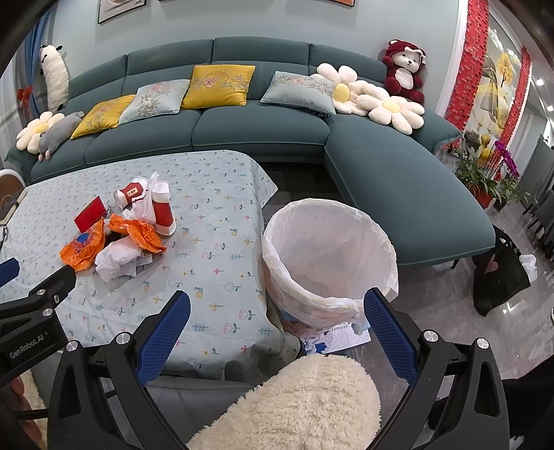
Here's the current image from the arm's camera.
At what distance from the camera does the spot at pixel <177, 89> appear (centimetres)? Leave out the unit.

101

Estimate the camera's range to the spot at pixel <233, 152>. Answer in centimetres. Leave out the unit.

62

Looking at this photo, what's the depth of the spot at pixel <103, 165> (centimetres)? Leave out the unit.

55

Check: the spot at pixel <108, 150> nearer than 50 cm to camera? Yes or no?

No

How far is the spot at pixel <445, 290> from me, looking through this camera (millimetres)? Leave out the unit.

856

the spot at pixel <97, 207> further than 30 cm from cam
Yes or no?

Yes

